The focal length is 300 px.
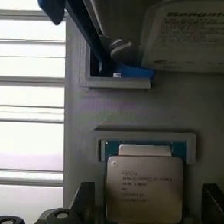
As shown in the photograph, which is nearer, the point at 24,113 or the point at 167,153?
the point at 167,153

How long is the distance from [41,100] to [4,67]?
30mm

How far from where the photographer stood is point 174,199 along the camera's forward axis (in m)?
0.164

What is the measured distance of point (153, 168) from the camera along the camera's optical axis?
6.47 inches

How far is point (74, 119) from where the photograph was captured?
17.8 centimetres

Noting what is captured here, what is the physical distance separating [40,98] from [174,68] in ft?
0.275

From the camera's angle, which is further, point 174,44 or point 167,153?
point 167,153

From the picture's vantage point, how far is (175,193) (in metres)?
0.164

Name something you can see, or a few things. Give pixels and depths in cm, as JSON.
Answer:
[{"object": "grey moulded holder", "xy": [189, 147], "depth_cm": 16.5}, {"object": "small flat silvery square cpu", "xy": [144, 188], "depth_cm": 16.4}]

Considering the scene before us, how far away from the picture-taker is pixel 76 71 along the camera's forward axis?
0.578 ft

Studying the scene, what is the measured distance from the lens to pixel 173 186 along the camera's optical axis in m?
0.164

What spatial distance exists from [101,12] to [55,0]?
13mm

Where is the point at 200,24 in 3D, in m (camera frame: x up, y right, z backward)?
(0.020, 0.021, -0.069)

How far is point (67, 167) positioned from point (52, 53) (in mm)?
69

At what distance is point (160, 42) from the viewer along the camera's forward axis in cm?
9.0

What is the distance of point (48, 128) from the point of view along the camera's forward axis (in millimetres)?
186

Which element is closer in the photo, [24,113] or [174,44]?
[174,44]

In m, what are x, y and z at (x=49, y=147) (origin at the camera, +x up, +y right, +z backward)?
(-0.022, -0.038, -0.187)
